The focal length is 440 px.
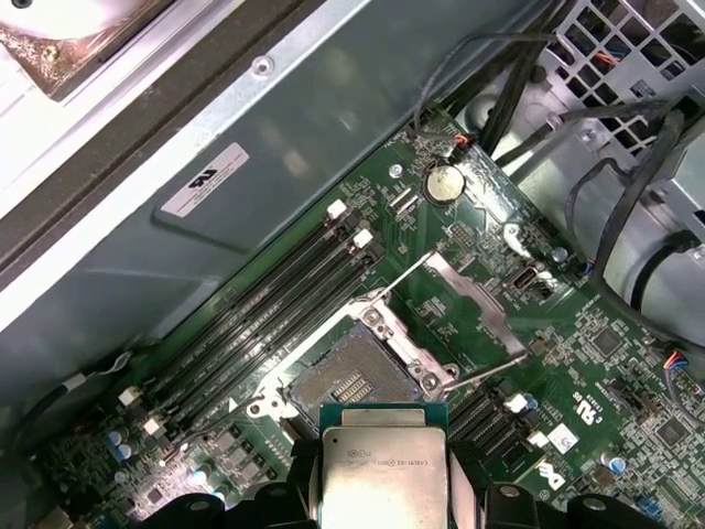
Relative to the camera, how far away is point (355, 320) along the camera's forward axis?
0.239 metres

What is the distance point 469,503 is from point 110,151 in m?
0.123

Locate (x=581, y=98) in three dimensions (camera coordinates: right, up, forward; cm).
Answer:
(12.9, 9.7, 24.4)

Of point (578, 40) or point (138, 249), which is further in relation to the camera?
point (578, 40)

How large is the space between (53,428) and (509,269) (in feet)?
0.853

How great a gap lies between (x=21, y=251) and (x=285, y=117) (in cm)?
7.9

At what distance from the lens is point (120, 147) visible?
3.74 inches

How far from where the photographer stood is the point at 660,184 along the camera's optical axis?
163 millimetres

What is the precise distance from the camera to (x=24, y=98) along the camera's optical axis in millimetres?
277

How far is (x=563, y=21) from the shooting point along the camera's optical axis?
0.216m

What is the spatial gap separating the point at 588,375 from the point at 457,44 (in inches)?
7.22

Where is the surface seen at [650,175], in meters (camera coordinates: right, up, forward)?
(0.116, 0.037, 0.168)

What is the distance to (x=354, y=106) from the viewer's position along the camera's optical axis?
0.171 metres

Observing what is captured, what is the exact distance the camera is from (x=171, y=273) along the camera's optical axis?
7.04 inches

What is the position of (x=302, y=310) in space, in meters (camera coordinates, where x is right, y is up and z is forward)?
(-0.028, -0.022, 0.241)

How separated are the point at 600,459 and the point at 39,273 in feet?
0.868

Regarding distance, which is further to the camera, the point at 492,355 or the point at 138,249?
the point at 492,355

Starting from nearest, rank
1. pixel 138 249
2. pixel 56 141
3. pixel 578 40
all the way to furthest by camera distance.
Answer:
pixel 138 249 < pixel 578 40 < pixel 56 141

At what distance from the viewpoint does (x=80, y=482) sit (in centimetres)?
24.2

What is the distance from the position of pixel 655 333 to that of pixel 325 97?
208mm

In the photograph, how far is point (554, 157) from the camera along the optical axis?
0.836 feet

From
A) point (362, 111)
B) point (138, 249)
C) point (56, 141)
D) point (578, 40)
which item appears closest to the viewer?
point (138, 249)
